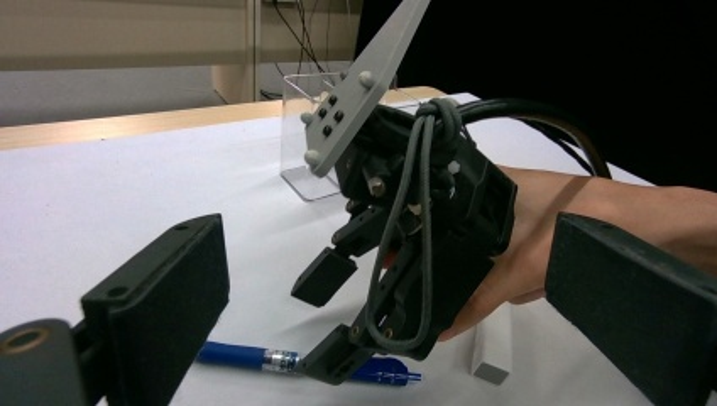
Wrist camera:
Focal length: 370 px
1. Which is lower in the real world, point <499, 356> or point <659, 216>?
point <499, 356>
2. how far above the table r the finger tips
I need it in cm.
14 centimeters
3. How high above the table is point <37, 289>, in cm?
0 centimeters
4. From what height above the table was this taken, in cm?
21 centimeters
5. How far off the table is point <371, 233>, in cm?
8 centimeters
